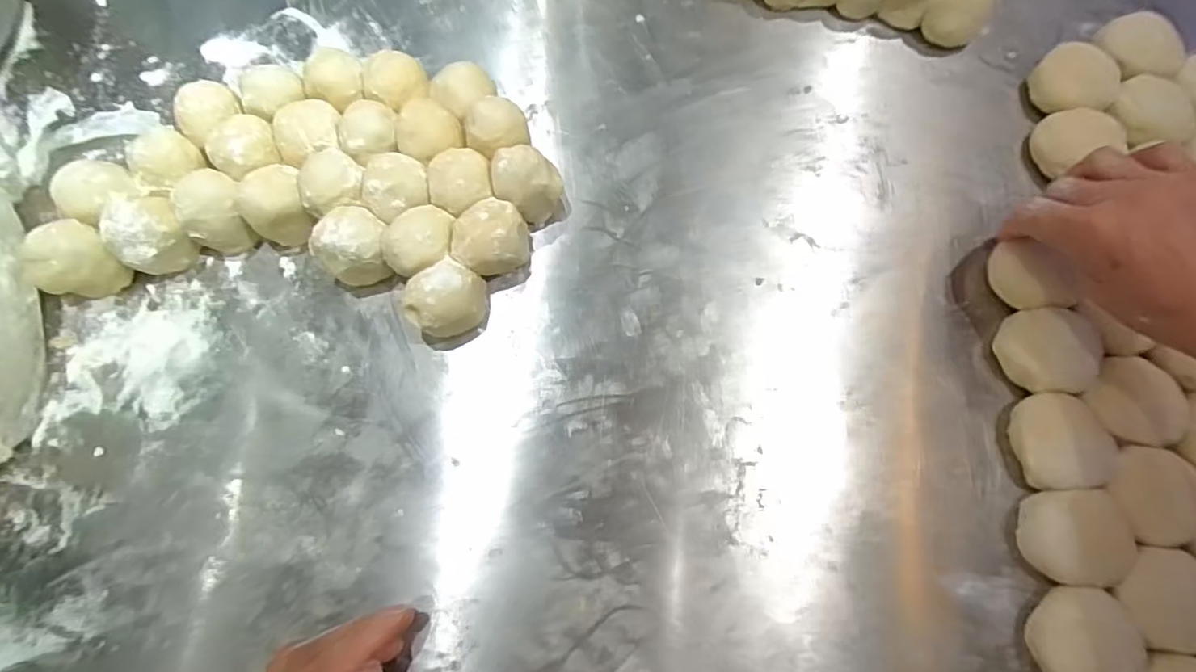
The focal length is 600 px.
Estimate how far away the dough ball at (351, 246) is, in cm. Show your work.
Endpoints: (308, 246), (381, 246)
Real span ≈ 4.5 cm
Span in pixels = 381 − 308 = 73 px
Distance from the camera = focal length × real span ÷ span in pixels = 600 × 4.5 ÷ 73 = 37.0 cm
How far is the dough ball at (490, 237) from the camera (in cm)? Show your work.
Endpoints: (450, 241), (530, 241)
Real span ≈ 5.1 cm
Span in pixels = 530 − 450 = 80 px
Distance from the camera = focal length × real span ÷ span in pixels = 600 × 5.1 ÷ 80 = 38.2 cm
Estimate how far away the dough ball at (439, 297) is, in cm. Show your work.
Endpoints: (401, 297), (488, 297)
Real span ≈ 5.3 cm
Span in pixels = 488 − 401 = 87 px
Distance from the camera = focal length × real span ÷ span in pixels = 600 × 5.3 ÷ 87 = 36.6 cm
